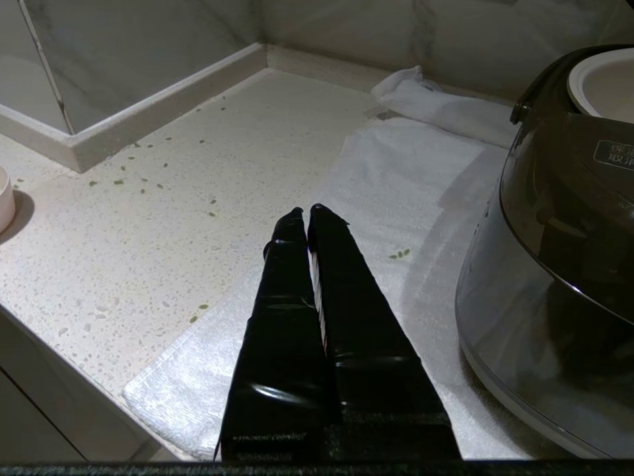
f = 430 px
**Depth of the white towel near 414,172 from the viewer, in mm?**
533 mm

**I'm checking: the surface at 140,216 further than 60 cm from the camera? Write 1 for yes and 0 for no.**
0

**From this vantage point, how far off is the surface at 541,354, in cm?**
23.2 cm

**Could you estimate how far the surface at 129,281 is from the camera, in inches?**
15.7 in

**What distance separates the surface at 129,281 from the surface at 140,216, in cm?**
9.7 cm

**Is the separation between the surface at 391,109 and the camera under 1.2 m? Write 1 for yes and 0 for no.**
1

